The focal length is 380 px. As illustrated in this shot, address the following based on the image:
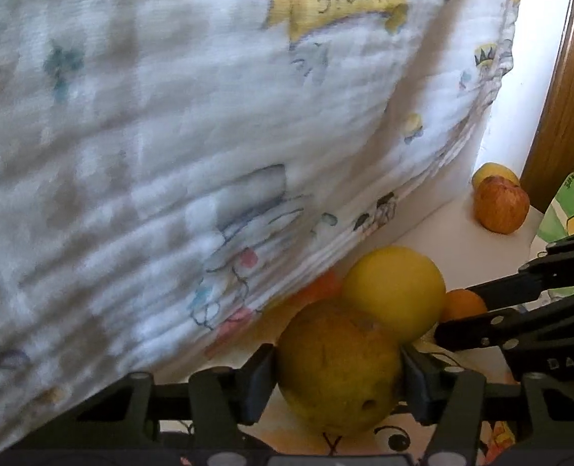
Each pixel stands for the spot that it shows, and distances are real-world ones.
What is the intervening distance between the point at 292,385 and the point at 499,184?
331 mm

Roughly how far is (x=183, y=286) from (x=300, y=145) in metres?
0.047

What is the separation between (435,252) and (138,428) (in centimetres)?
27.7

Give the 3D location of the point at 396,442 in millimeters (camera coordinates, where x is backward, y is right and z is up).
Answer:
(-140, 46, -91)

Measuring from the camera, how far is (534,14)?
13.39 inches

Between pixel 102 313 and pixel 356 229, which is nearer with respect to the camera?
pixel 102 313

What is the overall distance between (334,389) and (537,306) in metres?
0.220

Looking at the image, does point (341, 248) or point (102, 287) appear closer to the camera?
point (102, 287)

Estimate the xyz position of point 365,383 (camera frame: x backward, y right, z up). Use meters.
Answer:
(-0.115, 0.025, -0.050)

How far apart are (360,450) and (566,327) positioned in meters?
0.099

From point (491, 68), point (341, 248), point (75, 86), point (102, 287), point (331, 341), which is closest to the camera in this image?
point (75, 86)

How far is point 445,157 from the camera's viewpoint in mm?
236

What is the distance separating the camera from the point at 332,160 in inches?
4.56

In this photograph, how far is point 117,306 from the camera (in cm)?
7.5

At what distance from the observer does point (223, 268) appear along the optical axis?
0.330ft

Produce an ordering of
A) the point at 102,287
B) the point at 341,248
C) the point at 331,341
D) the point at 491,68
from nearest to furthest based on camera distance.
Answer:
the point at 102,287 < the point at 331,341 < the point at 341,248 < the point at 491,68

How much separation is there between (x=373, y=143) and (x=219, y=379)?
0.112m

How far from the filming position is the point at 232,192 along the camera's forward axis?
88mm

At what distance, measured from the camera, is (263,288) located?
13.1cm

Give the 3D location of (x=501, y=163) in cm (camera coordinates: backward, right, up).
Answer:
(-43.5, 28.2, 9.8)

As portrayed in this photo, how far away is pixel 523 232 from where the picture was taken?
1.200 feet

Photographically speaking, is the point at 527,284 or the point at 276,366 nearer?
the point at 276,366

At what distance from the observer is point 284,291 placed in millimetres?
148
